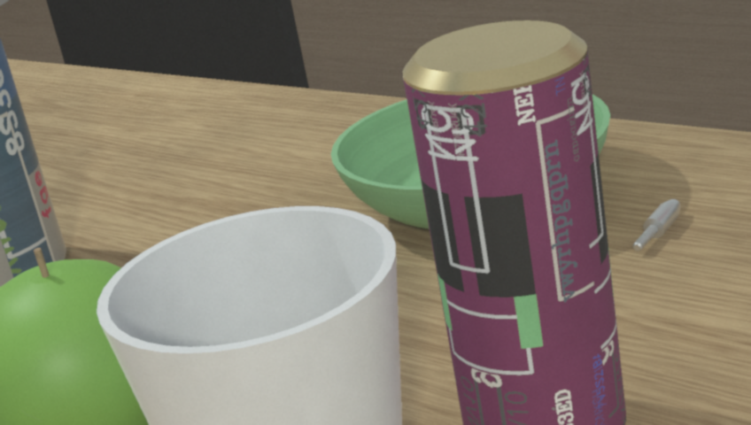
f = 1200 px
What is the true 3D distance from the can near [518, 223] to the spot at pixel [687, 114] in inches? Roughly is fine. Answer in JSON.
Answer:
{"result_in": 95}
Measure how far the spot at pixel [460, 214] and the plug near [658, 222] are from each other. In inches, please. Roughly is fine. Answer in JSON.
Answer:
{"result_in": 7}
What is the depth value of the plug near [658, 222] in inches? Roughly is fine. Answer in JSON.
Answer:
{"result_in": 20}
i need the depth for the spot at pixel [687, 114]
In inches, please. Roughly is fine. Answer in JSON.
Answer:
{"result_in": 105}
